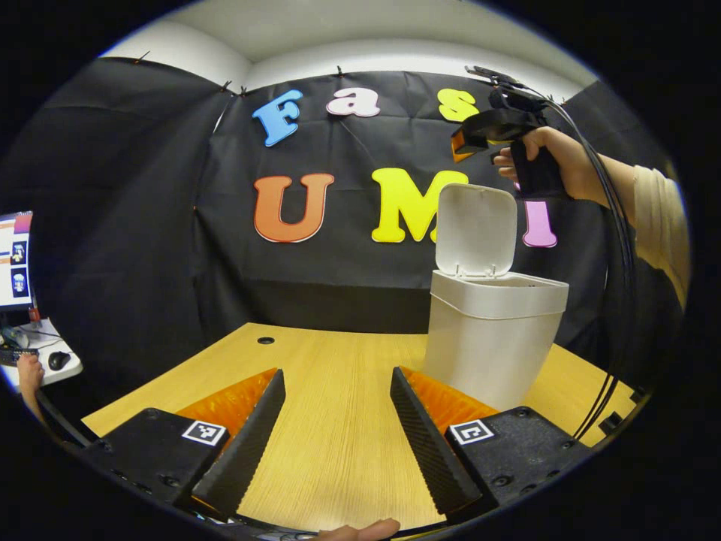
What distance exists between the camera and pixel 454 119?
0.72 m

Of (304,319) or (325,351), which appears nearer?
(325,351)

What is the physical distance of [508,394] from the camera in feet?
0.87

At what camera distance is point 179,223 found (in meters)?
0.67

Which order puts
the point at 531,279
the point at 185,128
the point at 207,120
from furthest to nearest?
the point at 207,120 → the point at 185,128 → the point at 531,279

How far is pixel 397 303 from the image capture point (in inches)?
29.85

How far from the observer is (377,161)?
751 millimetres

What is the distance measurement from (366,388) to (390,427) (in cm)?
13.2

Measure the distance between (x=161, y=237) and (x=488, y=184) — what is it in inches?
45.89

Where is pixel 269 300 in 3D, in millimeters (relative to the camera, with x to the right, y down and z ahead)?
(-305, 114, 765)

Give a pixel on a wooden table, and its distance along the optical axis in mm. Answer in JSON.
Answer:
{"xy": [329, 421], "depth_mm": 313}

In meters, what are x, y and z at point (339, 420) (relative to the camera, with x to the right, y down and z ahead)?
(-0.028, 0.274, 0.318)

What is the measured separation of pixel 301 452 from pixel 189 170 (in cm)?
101.3

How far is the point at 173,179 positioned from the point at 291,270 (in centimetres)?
60.0

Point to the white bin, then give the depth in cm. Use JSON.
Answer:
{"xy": [492, 338], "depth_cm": 25.4}

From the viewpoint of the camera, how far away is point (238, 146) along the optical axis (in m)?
0.74

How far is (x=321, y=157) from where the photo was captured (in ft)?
2.49

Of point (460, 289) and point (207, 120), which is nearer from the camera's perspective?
point (460, 289)

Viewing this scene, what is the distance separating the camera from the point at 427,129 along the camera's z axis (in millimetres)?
745
